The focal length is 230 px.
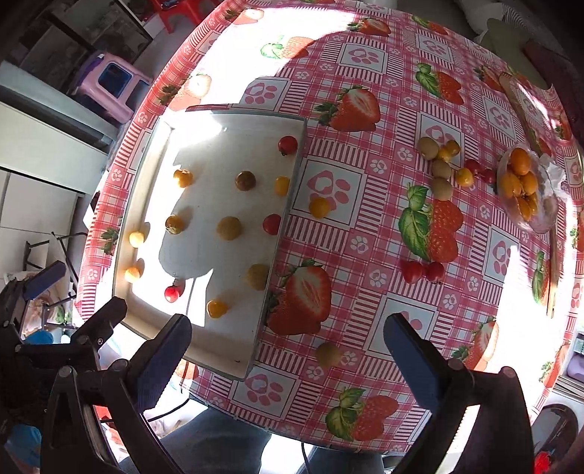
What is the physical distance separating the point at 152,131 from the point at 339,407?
0.430 meters

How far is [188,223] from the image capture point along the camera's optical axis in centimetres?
25.7

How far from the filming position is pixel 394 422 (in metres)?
0.197

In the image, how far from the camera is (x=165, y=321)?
0.812 feet

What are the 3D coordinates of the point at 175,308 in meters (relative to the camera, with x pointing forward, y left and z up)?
(0.248, 0.144, -0.088)

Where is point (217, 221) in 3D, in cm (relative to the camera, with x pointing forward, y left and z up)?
(25.3, 8.5, 1.9)

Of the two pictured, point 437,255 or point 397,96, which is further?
point 397,96

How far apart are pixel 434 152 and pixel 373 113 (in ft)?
0.301

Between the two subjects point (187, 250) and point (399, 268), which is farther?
point (187, 250)

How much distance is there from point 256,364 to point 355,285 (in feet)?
0.476

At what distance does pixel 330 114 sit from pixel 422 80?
6.84 inches

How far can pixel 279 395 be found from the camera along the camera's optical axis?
0.223 meters

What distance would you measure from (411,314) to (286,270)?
147 mm

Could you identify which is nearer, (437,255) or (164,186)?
(437,255)

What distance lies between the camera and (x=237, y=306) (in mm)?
239

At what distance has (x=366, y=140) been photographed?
0.808ft

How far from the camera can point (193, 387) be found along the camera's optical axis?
9.16 inches

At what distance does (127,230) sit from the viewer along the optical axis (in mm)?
247

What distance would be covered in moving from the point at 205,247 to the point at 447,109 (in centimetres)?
38.1

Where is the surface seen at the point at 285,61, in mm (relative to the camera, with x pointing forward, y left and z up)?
(278, 9, 272)

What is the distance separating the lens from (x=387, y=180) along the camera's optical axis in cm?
23.8
